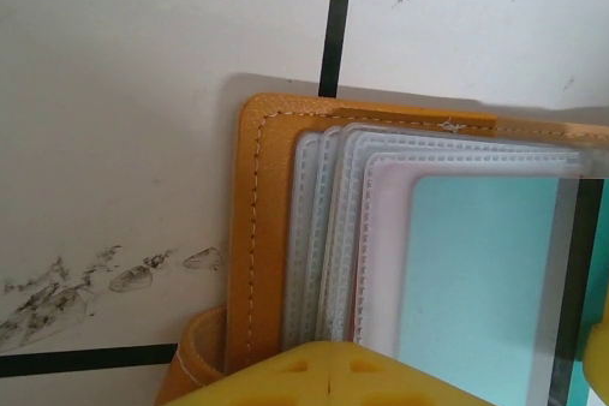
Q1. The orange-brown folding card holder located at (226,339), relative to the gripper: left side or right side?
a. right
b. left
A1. b.

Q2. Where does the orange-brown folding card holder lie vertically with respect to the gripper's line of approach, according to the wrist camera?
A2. 0.3 inches up

